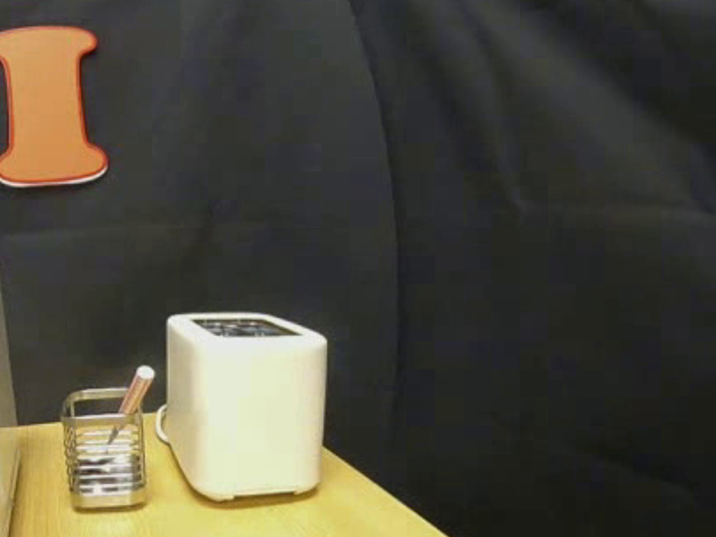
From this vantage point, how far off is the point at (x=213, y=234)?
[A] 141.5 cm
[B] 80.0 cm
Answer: [B]
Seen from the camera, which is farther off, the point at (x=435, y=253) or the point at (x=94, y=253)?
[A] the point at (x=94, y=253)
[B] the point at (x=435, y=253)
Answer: [B]
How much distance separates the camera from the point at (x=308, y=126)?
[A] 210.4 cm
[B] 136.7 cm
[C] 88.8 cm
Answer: [C]
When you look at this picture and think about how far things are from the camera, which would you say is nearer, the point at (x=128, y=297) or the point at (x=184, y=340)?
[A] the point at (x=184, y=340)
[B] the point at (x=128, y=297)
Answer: [A]
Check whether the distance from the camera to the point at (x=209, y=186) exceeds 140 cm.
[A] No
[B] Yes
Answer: [A]
